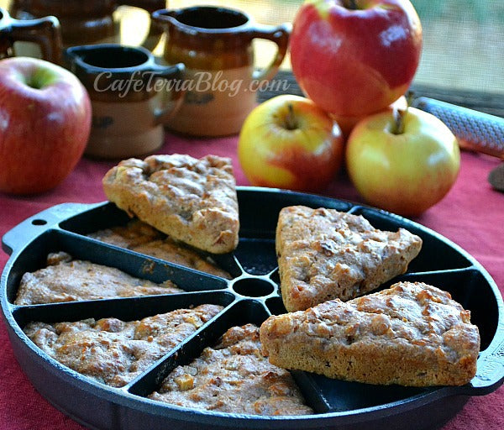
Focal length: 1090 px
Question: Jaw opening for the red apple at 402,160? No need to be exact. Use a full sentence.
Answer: The breadth of the red apple at 402,160 is about 7 centimeters.

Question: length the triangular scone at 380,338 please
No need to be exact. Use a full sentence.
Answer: The estimated length of the triangular scone at 380,338 is 10 centimeters.

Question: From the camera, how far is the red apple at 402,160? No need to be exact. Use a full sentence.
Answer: From the viewpoint of this photo, the red apple at 402,160 is 65 centimeters away.

